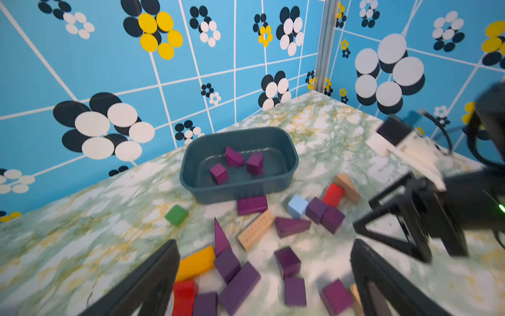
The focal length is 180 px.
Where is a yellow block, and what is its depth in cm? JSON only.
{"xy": [195, 262], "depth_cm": 28.5}
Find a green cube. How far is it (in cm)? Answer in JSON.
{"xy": [176, 215], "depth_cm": 34.4}
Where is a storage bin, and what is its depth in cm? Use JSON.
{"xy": [232, 192], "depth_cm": 35.0}
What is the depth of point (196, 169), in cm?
43.5
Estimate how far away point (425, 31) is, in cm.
48.0
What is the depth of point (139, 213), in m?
0.367
